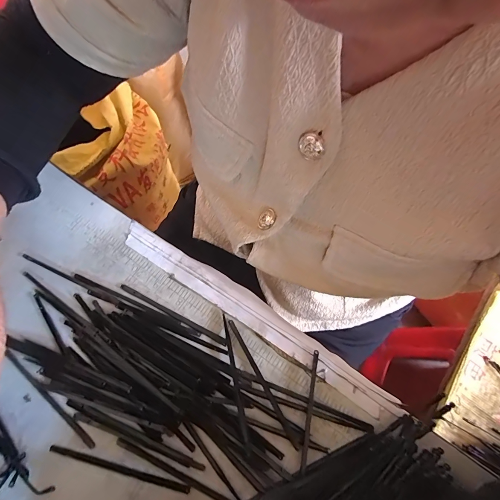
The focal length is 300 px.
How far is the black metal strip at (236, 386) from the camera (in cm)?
22.3
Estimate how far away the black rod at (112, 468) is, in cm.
20.5
